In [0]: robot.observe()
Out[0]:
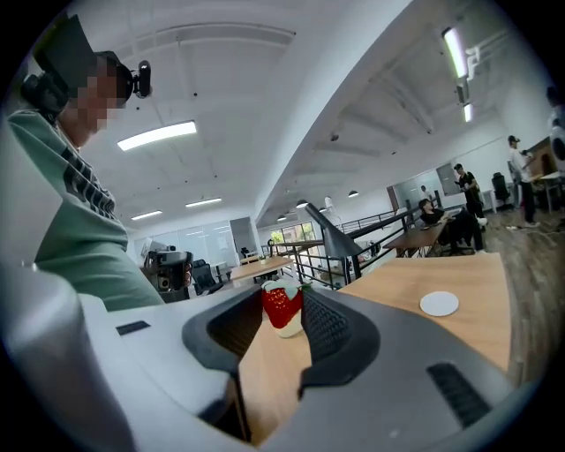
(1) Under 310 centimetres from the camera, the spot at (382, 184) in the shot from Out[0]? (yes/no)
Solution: No.
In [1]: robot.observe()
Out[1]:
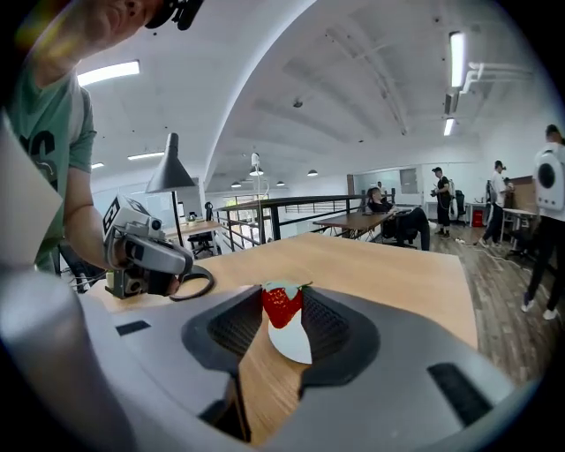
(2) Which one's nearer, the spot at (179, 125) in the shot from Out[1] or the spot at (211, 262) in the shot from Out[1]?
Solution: The spot at (211, 262) in the shot from Out[1].
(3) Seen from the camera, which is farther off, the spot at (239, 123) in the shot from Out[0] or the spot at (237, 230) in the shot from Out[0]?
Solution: The spot at (237, 230) in the shot from Out[0].
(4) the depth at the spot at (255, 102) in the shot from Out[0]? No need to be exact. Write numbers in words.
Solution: Two hundred two centimetres.
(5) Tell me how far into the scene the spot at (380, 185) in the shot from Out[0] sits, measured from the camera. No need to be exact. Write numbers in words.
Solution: Five hundred fifty-nine centimetres.
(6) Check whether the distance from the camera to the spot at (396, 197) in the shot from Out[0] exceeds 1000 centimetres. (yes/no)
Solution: No.
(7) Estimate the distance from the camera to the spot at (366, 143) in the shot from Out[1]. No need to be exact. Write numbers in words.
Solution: Four hundred ninety-seven centimetres.
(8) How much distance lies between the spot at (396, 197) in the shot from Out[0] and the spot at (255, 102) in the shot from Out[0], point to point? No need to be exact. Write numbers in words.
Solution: Six hundred ninety-one centimetres.
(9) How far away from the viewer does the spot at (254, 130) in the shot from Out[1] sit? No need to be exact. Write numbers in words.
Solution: Three hundred ninety-nine centimetres.
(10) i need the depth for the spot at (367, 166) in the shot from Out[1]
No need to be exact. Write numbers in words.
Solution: Five hundred thirty centimetres.
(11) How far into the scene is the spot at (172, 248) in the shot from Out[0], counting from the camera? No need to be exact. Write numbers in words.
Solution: Thirty-four centimetres.
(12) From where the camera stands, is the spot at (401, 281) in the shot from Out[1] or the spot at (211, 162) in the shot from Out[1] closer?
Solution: The spot at (401, 281) in the shot from Out[1].
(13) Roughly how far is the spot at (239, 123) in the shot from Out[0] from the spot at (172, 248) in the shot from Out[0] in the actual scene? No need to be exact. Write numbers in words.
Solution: Three hundred seventeen centimetres.
